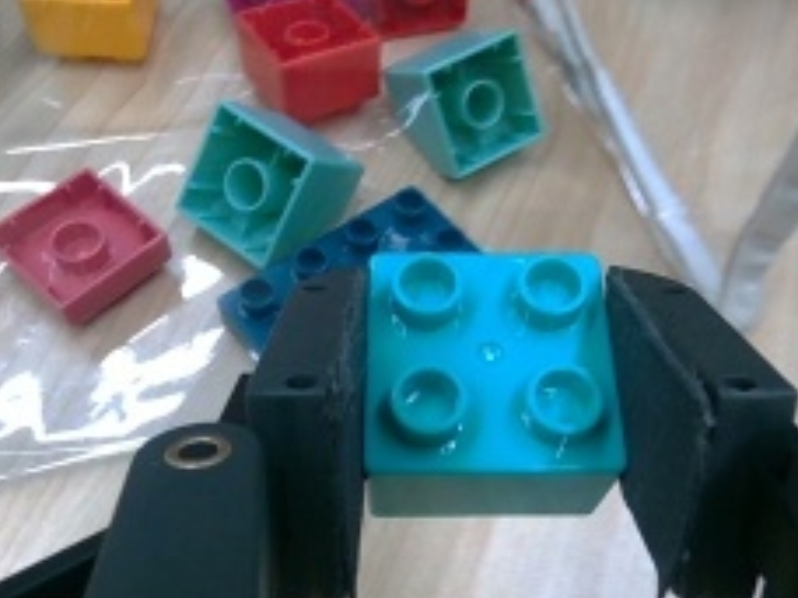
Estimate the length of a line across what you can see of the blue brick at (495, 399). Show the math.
Actual size ≈ 4.0 cm
Edges: (495, 257), (495, 512)
Size in the image = 512 - 257 = 255 px
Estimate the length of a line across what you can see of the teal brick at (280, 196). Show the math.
Actual size ≈ 3.8 cm
Edges: (204, 143), (324, 227)
Size in the image = √((324 - 204)² + (227 - 143)²) = 146 px
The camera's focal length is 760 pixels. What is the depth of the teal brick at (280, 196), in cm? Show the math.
Depth = focal length · actual size / size in the image = 760 · 3.8 / 146 = 19.8 cm
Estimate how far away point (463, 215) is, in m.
0.222
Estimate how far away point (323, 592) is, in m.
0.086
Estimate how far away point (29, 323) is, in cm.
19.0
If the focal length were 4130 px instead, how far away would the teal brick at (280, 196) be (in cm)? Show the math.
Depth = focal length · actual size / size in the image = 4130 · 3.8 / 146 = 107.5 cm
